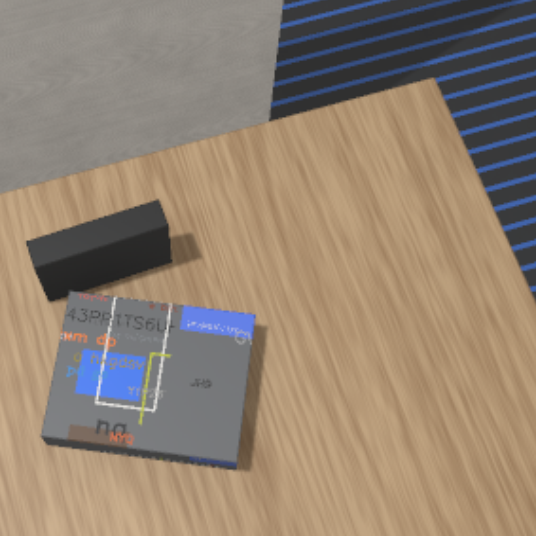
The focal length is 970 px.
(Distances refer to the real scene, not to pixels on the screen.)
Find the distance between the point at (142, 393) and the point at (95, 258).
3.8 inches
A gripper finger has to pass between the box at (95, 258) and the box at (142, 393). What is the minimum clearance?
0.3 inches
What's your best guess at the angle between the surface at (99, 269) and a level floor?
90°
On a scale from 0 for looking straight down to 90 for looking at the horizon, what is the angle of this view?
22°
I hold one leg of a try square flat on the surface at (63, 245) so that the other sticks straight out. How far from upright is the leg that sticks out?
0°
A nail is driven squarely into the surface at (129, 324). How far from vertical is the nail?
0°
